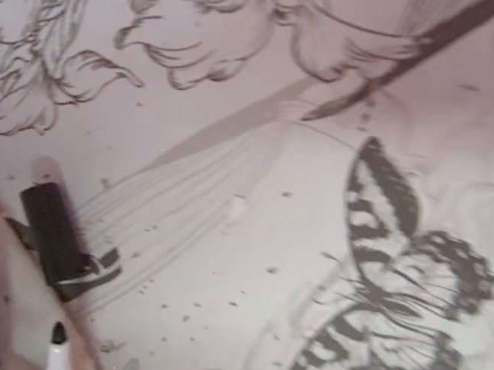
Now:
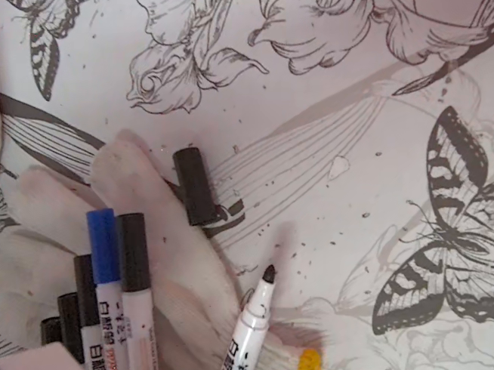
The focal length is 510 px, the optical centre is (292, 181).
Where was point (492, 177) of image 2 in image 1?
[425, 226]
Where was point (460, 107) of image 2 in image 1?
[385, 138]
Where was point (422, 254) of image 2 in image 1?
[342, 319]
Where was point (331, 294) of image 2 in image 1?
[233, 365]
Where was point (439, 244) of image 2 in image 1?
[363, 306]
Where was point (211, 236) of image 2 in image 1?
[79, 294]
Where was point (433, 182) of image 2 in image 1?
[354, 230]
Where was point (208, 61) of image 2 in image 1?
[63, 67]
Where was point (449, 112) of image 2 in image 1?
[372, 143]
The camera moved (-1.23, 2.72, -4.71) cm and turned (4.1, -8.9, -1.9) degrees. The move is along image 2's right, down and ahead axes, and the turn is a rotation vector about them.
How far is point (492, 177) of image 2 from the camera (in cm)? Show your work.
In image 1: (425, 226)
Lens distortion: small
Without the rotation = (425, 226) rotated by (-4.1, 8.9, 1.9) degrees = (513, 273)
Parallax in y = 273 - 177 = 96 px
Pixels from centre = 273 - 181 = 92 px
Depth = (focal length * move down - pixels from centre * move ahead) / parallax = (510 * 2.72 - 92 * (-4.71)) / 96 = (1387.2 - (-433.32)) / 96 = 1820.52 / 96 = 19.0 cm
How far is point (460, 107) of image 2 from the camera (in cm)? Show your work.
In image 1: (385, 138)
Lens distortion: small, but non-square pixels can throw off triangulation
Depth: about 20.0 cm
